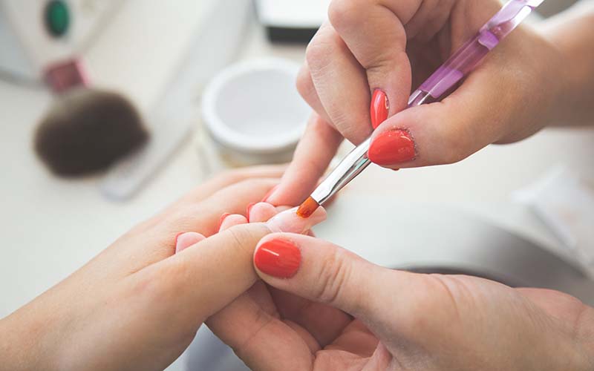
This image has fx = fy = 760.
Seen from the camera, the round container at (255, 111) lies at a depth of 0.36 m.
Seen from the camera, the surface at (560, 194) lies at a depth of 0.35 m.
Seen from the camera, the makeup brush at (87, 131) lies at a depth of 0.34 m.
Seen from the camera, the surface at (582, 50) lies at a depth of 0.33 m.
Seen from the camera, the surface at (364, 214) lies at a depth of 0.34 m.
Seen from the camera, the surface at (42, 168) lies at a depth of 0.36 m.
